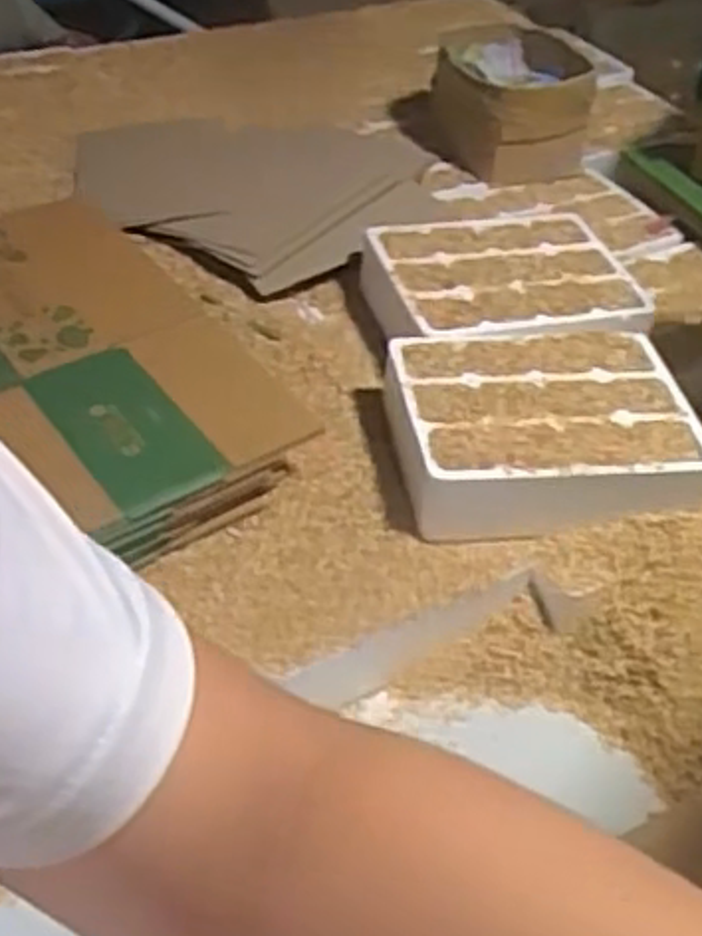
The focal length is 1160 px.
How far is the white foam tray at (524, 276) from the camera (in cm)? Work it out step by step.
Edge pixels: (359, 283), (632, 276)
Actual span ~ 27.5 cm
Span in the image = sqrt((632 - 359)**2 + (283 - 276)**2) = 273 px
Depth = focal length * actual span / span in the image = 1160 * 27.5 / 273 = 116.8 cm
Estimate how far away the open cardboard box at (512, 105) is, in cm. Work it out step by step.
Edge pixels: (428, 99), (595, 99)
Actual span ~ 21.6 cm
Span in the image = 595 - 428 = 167 px
Depth = focal length * actual span / span in the image = 1160 * 21.6 / 167 = 150.0 cm
